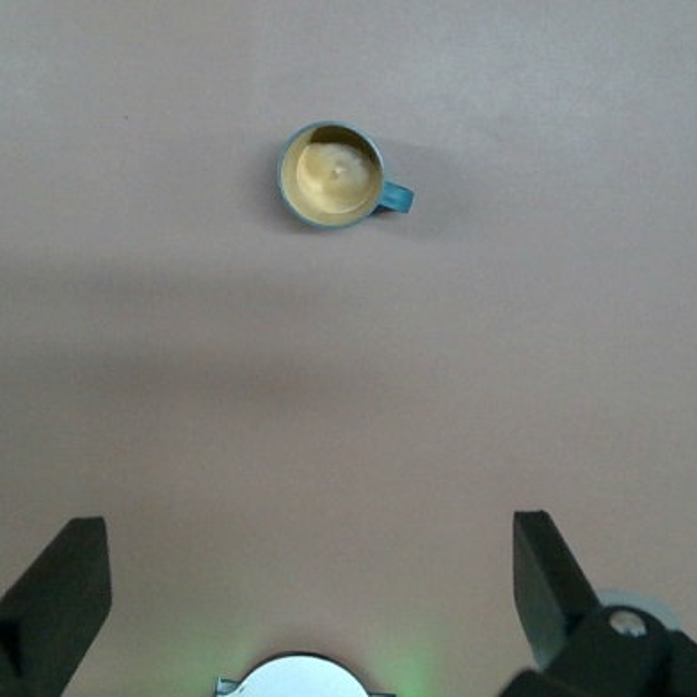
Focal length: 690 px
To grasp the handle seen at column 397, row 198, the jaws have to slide right.
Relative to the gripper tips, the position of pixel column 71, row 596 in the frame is lower.
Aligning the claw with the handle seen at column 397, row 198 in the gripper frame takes 46 mm right and 74 mm up.
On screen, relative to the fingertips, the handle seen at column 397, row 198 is higher.
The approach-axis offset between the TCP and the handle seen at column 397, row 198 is 431 mm.
